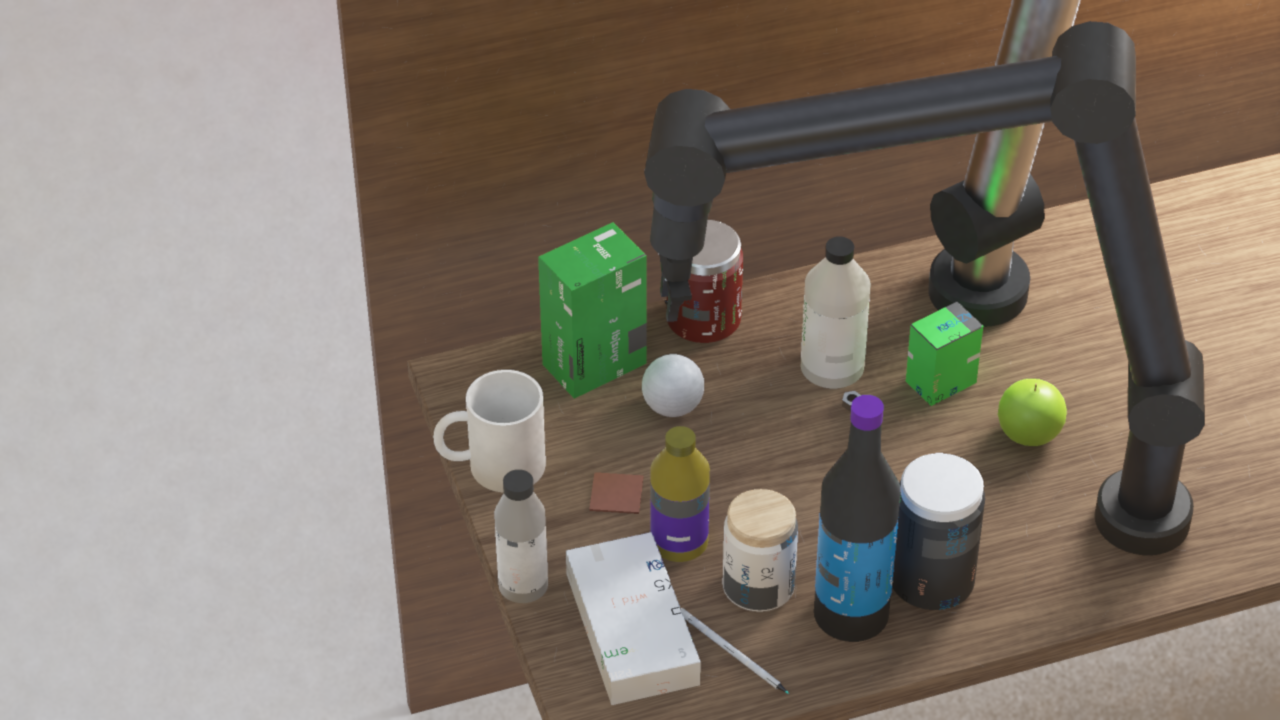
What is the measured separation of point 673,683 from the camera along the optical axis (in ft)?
9.082

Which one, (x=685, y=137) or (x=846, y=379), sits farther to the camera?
(x=846, y=379)

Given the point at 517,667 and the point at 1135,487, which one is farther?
the point at 517,667

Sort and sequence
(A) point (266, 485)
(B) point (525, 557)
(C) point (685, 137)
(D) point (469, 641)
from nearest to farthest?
(C) point (685, 137), (B) point (525, 557), (D) point (469, 641), (A) point (266, 485)

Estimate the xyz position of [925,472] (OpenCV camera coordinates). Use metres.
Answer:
(0.281, 0.111, 2.779)

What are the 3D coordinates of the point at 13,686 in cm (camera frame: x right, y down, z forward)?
(-83.8, 43.7, 378.3)

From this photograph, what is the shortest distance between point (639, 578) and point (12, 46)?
229.4cm

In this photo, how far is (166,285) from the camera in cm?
432.5

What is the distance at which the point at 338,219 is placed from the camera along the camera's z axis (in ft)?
14.527

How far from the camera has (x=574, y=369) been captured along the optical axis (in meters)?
3.025

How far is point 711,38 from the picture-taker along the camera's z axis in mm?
3097

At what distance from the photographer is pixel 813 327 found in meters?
3.015

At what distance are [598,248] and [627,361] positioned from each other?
0.493ft

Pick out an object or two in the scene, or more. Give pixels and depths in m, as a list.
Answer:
- tile [616, 493]: 2.957 m
- jar [760, 550]: 2.779 m

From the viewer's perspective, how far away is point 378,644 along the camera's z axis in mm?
3832

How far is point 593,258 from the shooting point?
297.4cm

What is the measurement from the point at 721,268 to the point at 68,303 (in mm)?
1582

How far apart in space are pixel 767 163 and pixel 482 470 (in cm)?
53.7
